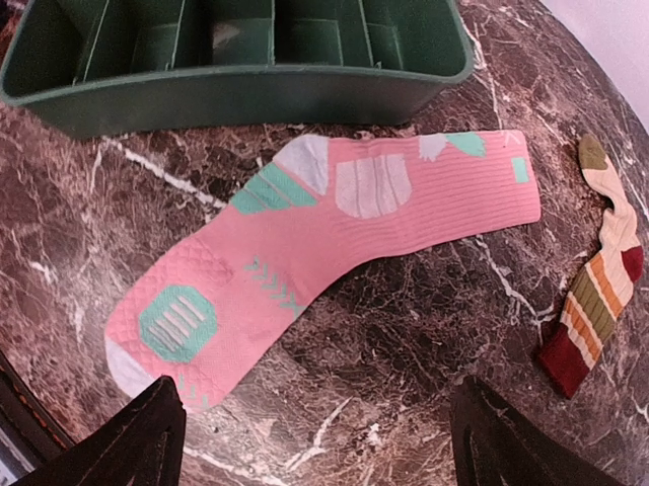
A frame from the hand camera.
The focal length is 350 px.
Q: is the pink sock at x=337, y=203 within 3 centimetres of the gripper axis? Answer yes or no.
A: yes
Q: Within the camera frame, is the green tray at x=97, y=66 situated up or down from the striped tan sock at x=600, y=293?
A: up
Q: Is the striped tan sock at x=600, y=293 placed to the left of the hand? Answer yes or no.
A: no
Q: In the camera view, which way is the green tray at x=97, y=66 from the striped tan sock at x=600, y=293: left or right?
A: left
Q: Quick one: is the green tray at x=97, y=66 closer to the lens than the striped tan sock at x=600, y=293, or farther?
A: closer
